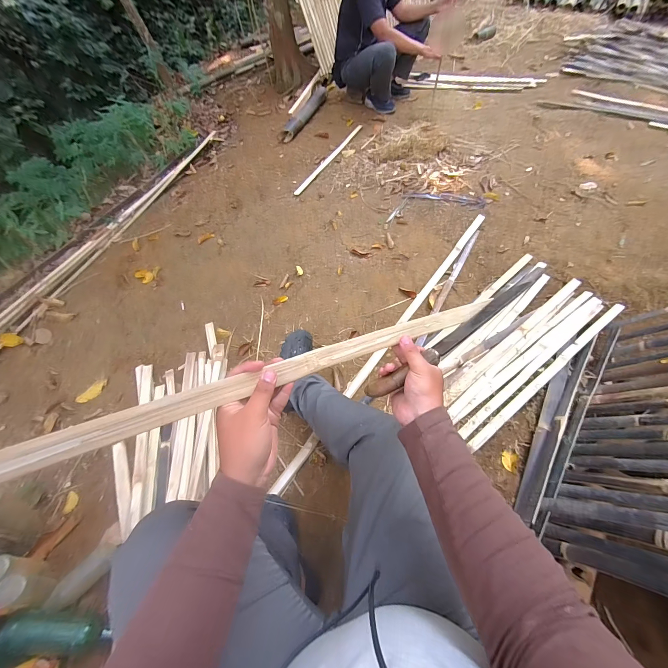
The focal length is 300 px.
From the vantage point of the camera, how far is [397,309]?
1.22 meters

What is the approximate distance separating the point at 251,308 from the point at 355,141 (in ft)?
4.62

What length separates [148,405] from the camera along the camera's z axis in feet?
1.09

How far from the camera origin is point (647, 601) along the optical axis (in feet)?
2.47

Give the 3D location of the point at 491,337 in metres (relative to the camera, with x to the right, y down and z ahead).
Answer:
(0.604, 0.015, 1.147)

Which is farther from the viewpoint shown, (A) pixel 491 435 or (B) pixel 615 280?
(B) pixel 615 280

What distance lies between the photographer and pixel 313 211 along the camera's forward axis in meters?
1.61

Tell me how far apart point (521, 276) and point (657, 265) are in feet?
2.01

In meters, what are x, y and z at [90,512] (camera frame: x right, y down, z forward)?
(-0.742, 0.545, 0.910)

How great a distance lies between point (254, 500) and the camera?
35.1 centimetres

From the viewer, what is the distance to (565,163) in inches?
68.72

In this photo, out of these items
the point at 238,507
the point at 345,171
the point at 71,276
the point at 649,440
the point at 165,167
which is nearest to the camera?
the point at 238,507

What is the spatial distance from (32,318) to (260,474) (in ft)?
5.39

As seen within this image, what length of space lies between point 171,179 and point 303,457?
6.191 feet

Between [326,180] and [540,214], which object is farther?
[326,180]

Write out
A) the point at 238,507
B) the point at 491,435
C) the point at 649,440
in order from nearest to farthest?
1. the point at 238,507
2. the point at 649,440
3. the point at 491,435

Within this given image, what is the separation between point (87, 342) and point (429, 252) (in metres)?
1.54

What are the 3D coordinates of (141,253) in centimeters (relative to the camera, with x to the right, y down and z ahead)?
(-99.0, -41.4, 153.8)

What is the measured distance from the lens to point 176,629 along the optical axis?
0.29 metres

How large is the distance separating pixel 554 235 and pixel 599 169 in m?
0.71

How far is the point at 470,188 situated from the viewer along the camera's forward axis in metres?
1.61

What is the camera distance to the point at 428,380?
435mm

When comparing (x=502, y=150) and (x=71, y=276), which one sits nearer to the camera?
(x=71, y=276)
